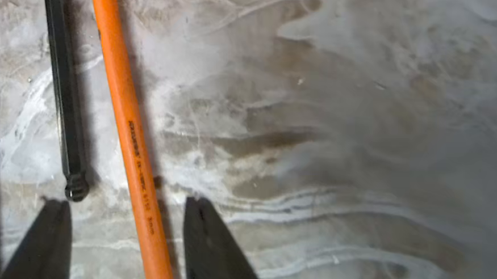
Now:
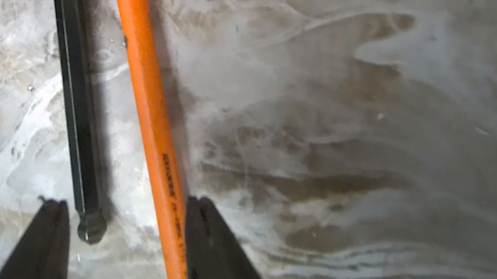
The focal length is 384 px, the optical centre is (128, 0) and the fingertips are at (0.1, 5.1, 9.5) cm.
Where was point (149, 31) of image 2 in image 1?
[118, 26]
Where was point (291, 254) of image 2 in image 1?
[237, 203]
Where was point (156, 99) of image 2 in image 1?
[124, 80]
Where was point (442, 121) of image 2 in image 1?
[349, 82]
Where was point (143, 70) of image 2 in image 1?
[113, 57]
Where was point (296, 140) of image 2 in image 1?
[236, 106]
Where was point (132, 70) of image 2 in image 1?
[105, 58]
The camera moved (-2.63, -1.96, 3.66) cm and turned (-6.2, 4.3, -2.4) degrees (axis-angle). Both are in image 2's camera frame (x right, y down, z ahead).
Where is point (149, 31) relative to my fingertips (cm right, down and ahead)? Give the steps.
Same point in image 1: (118, 26)
Lens distortion: small
Corrected for the turn = (118, 26) rotated by (6.2, -4.3, 2.4) degrees = (89, -17)
Parallax in x = 89 − 149 = -60 px
Pixels from centre = 89 − 128 = -39 px
Depth = (focal length × move right − pixels from centre × move ahead) ÷ parallax = (384 × (-2.63) − (-39) × 3.66) ÷ (-60) = (-1009.92 − (-142.74)) ÷ (-60) = -867.18 ÷ (-60) = 14.5 cm
Right of the camera = (x − centre x) × depth ÷ focal length = (149 − 128) × 14.5 ÷ 384 = 0.8 cm
Down from the camera = (y − centre y) × depth ÷ focal length = (31 − 0) × 14.5 ÷ 384 = 1.2 cm
From the fingertips = (right, down, depth) − fingertips = (0.8, 1.2, 14.5) − (0.1, 5.1, 9.5) = (0.7, -3.9, 5.0) cm
Would closing now pinch that exact spot? no
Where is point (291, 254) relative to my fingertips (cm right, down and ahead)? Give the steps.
Same point in image 1: (237, 203)
Lens distortion: small
Corrected for the turn = (237, 203) rotated by (6.2, -4.3, 2.4) degrees = (195, 153)
Parallax in y = 153 − 254 = -101 px
Pixels from centre = 153 − 0 = 153 px
Depth = (focal length × move down − pixels from centre × move ahead) ÷ parallax = (384 × (-1.96) − 153 × 3.66) ÷ (-101) = (-752.64 − 559.98) ÷ (-101) = -1312.62 ÷ (-101) = 13.0 cm
Right of the camera ≈ 5.5 cm
Down from the camera ≈ 8.1 cm
From the fingertips = (right, down, depth) − fingertips = (5.5, 8.1, 13.0) − (0.1, 5.1, 9.5) = (5.4, 3.0, 3.5) cm
Would closing now pinch that exact spot? no
